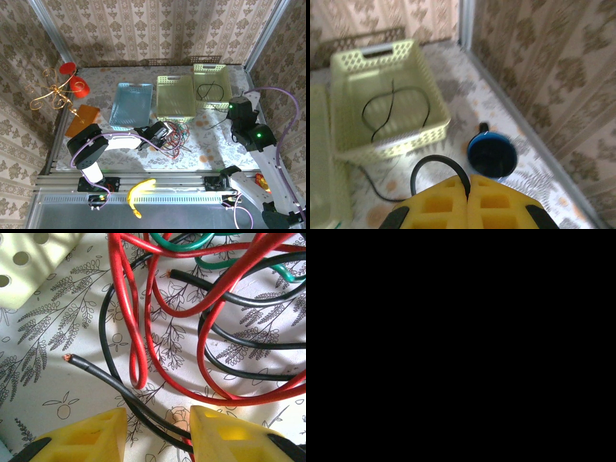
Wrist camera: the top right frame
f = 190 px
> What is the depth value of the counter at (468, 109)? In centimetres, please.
47.7 cm
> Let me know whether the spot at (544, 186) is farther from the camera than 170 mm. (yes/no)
yes
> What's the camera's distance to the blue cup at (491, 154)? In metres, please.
0.388 m
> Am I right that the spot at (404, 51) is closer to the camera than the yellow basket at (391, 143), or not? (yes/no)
no
